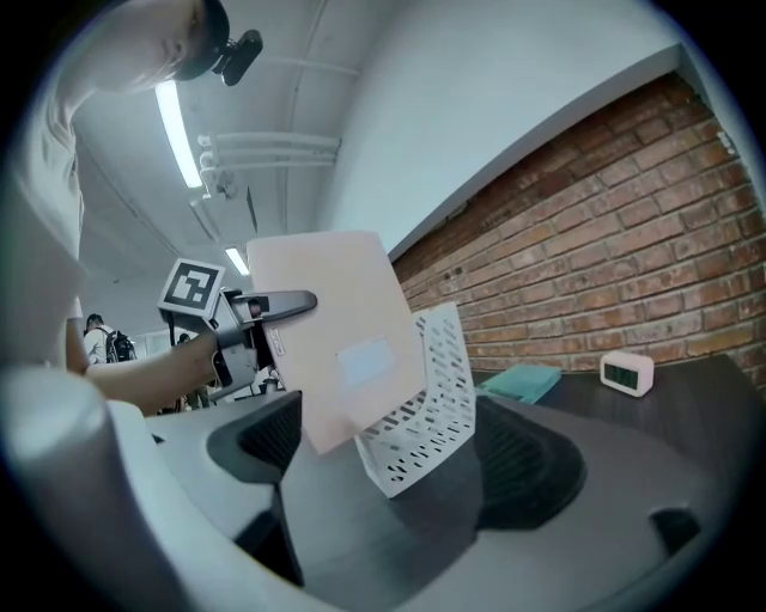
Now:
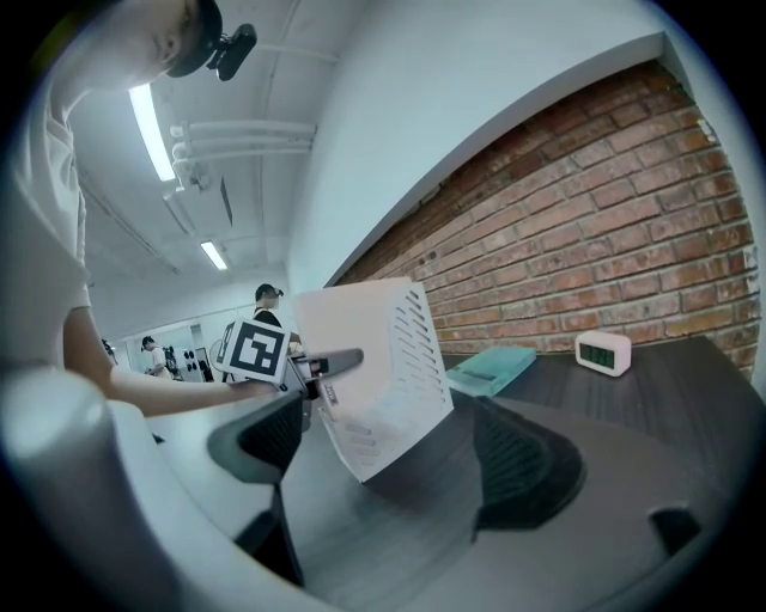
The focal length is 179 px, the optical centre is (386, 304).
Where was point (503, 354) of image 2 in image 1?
[528, 373]
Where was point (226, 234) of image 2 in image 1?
[251, 242]
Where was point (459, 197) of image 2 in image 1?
[486, 214]
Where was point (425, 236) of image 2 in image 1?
[451, 251]
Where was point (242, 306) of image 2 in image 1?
hidden
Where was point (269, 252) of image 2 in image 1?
hidden
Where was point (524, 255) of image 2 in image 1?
[552, 273]
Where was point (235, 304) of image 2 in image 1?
hidden
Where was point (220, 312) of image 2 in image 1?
hidden
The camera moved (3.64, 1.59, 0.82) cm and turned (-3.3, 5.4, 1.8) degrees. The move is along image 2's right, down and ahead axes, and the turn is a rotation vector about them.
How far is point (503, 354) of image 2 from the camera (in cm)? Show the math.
Match in image 1: (528, 373)
Lens distortion: too large to triangulate
Estimated depth ≈ 49.7 cm
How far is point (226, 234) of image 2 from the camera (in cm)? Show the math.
Match in image 1: (251, 242)
Lens distortion: too large to triangulate
Estimated depth ≈ 257.0 cm
